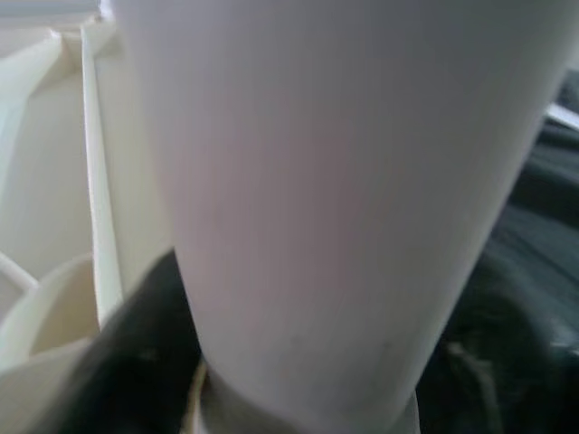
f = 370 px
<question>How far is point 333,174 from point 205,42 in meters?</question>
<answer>0.023 m</answer>
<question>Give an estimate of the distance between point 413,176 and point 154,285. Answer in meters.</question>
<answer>0.045 m</answer>
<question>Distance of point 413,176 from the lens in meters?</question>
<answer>0.047 m</answer>
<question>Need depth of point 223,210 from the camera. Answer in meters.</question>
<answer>0.054 m</answer>
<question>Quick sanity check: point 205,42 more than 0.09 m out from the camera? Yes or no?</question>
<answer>no</answer>
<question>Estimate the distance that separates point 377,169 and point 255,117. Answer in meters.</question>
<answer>0.017 m</answer>
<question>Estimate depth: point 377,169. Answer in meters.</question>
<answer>0.047 m</answer>
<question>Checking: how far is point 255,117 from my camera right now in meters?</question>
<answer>0.047 m</answer>
